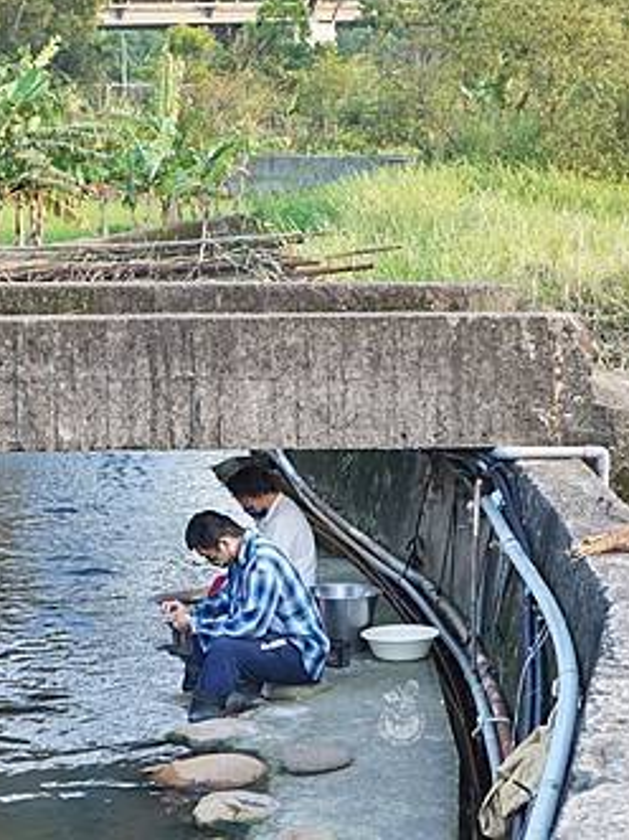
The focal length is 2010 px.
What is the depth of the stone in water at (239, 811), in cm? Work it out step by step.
Opposite edges: (191, 810), (277, 805)
True size ≈ 38.6 cm
Apparent size = √((277 - 191)² + (810 - 805)²) = 86 px
Distance = focal length · true size / apparent size = 2010 · 38.6 / 86 = 902.2 cm
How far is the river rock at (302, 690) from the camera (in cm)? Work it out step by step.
Opposite edges: (263, 696), (334, 687)
True size ≈ 39.7 cm
Apparent size = √((334 - 263)² + (696 - 687)²) = 72 px
Distance = focal length · true size / apparent size = 2010 · 39.7 / 72 = 1108.3 cm
